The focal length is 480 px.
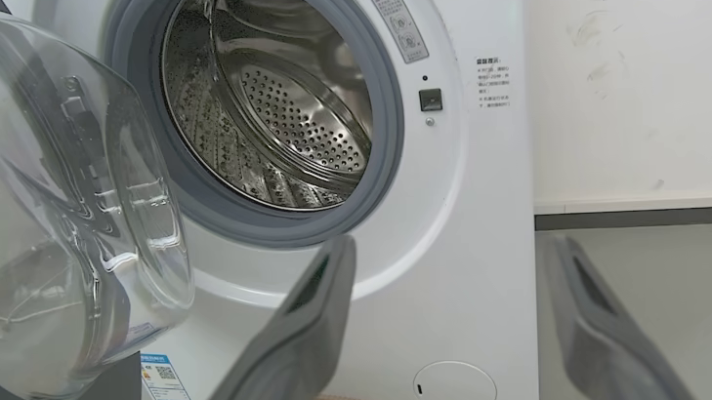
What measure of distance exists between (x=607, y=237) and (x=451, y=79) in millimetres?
773

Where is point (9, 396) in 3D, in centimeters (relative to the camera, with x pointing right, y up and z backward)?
(-18.5, -10.6, -28.2)

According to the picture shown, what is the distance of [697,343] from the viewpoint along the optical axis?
2.298ft

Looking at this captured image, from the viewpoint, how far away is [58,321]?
1.039 ft

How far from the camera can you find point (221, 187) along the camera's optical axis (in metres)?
0.691

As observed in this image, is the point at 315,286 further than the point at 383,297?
No

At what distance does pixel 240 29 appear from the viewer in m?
0.914

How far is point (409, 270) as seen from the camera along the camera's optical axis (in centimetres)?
55.9

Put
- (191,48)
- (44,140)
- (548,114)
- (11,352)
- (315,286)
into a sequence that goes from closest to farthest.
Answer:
1. (315,286)
2. (11,352)
3. (44,140)
4. (191,48)
5. (548,114)

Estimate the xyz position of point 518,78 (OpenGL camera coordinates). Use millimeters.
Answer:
(147, 112, -428)

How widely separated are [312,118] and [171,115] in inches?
12.25

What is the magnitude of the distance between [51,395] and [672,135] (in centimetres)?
108.5

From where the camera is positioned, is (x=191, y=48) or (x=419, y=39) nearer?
(x=419, y=39)

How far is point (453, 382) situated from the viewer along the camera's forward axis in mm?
623

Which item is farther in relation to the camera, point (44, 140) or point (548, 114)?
point (548, 114)

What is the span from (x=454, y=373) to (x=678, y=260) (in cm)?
61.7

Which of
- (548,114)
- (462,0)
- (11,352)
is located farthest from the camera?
(548,114)

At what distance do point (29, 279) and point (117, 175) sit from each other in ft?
0.374

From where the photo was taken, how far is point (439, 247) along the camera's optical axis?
53.3 centimetres

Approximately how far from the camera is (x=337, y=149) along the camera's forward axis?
0.950 meters

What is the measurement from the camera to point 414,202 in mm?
538

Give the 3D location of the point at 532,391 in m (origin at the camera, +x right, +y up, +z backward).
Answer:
(0.228, -0.252, -0.593)

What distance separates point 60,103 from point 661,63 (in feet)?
3.224
